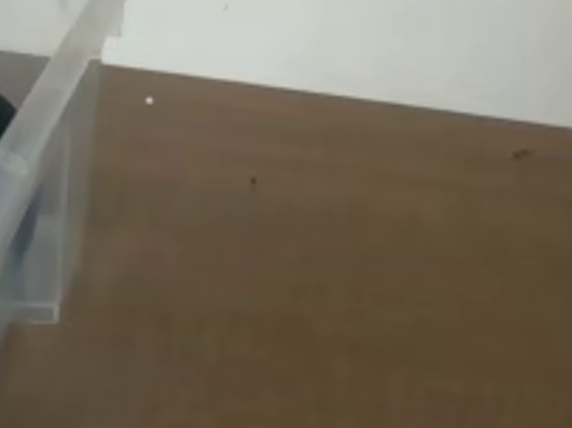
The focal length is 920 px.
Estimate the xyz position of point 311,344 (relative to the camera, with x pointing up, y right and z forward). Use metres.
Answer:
(-0.056, 0.011, 0.401)

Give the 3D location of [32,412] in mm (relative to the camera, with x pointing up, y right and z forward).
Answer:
(-75, -96, 345)

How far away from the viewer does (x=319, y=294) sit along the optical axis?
0.433m

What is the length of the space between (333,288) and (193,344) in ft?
0.265

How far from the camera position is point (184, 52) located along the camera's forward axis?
0.627 meters

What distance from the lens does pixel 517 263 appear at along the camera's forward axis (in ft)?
1.558

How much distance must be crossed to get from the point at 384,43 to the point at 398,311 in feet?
0.792

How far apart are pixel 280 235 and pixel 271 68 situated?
7.49 inches

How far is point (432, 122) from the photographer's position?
0.607m

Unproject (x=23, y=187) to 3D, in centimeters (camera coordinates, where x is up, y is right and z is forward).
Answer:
(0.7, -6.7, 23.0)

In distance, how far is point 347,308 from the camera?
42.6 cm

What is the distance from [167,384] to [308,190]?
0.180 meters

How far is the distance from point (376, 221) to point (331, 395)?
14.2cm

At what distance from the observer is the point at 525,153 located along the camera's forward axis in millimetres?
586

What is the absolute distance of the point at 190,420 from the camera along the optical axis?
0.352m

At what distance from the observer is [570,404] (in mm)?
387

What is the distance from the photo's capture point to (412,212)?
1.665ft
